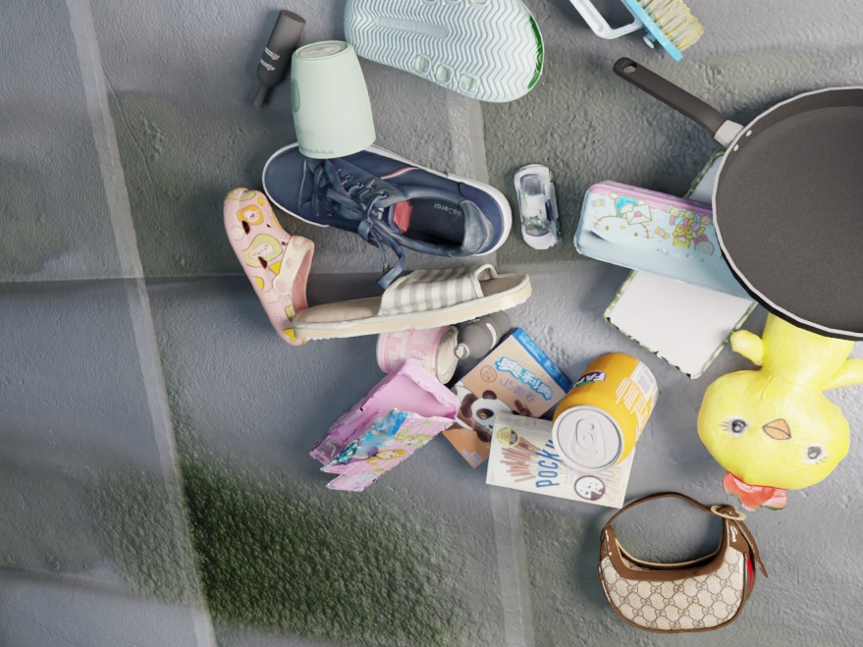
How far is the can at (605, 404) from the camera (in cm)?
88.9
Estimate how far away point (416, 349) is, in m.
0.973
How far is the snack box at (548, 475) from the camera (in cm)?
96.8
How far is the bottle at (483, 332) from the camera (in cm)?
94.4
